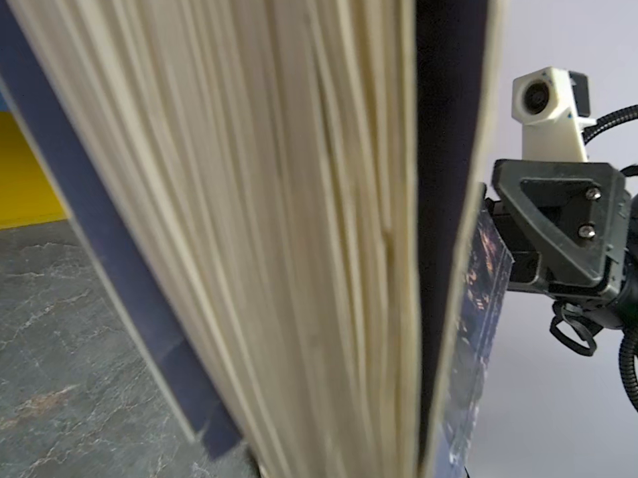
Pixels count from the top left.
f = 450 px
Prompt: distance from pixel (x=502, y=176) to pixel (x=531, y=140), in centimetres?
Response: About 9.9 cm.

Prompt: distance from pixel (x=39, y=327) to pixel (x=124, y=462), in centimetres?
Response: About 10.5 cm.

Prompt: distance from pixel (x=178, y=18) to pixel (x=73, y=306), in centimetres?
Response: About 34.6 cm.

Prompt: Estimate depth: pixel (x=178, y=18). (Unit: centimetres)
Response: 5.4 cm from the camera.

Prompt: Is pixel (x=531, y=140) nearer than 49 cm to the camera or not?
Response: yes

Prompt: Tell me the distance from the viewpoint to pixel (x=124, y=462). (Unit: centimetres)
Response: 32.9 cm, roughly.

